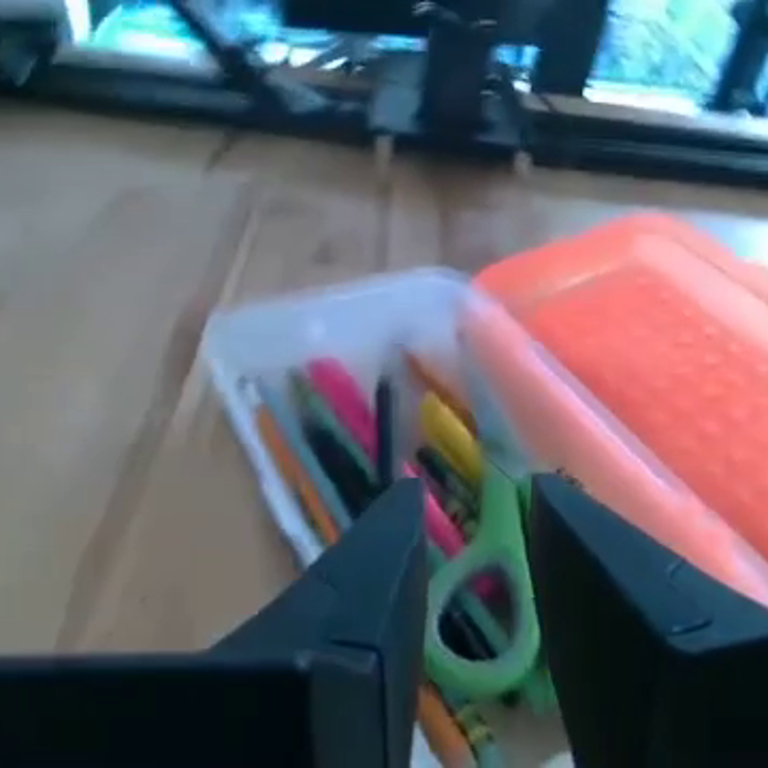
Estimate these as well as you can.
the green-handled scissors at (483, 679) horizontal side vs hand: right
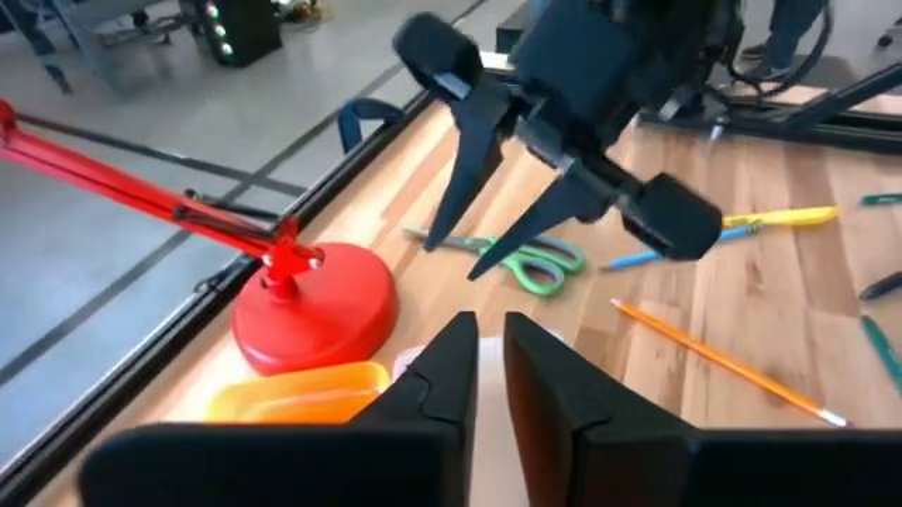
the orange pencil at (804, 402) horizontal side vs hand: right
